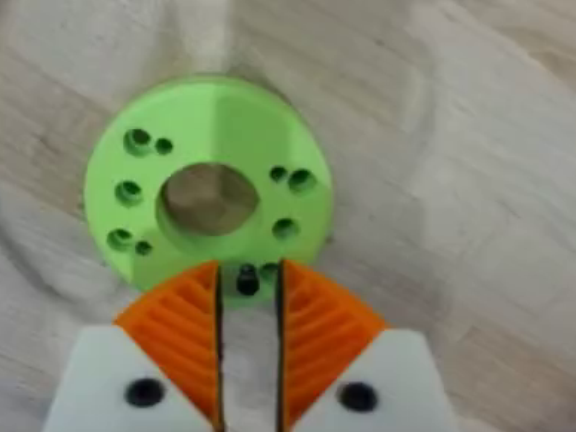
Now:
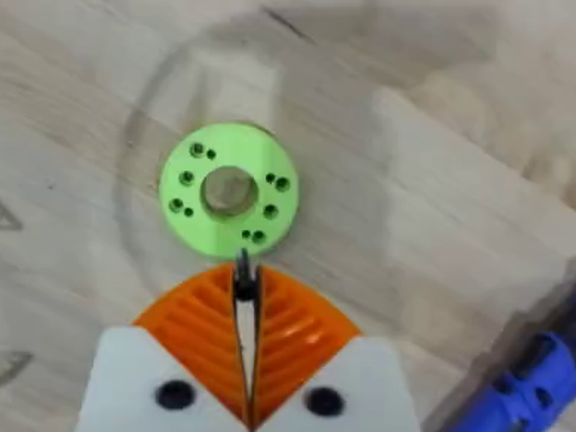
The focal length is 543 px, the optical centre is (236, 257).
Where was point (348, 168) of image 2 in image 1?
[419, 178]
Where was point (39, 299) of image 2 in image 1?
out of view
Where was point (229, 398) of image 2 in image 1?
on the gripper
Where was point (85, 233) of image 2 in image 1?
out of view
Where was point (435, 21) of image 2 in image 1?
out of view
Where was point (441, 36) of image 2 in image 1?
out of view
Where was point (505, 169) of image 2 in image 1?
out of view
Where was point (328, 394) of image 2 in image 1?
on the gripper
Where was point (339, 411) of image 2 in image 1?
on the gripper
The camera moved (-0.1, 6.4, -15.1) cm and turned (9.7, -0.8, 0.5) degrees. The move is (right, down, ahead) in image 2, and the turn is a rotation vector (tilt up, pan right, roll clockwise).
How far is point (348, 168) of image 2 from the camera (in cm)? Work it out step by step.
In image 1: (419, 178)
Lens distortion: small
With the camera's turn undone = (419, 178) rotated by (-9.7, 0.8, -0.5) degrees = (425, 269)
Shift in y = 269 - 168 = 101 px
Pixels from centre = 269 - 257 = 12 px
Depth = (focal length * move down - pixels from centre * move ahead) / shift = (543 * 6.4 - 12 * (-15.1)) / 101 = (3475.2 - (-181.2)) / 101 = 3656.4 / 101 = 36.2 cm
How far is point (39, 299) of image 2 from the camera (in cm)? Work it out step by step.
In image 1: out of view, so can't triangulate
Depth: about 39.4 cm
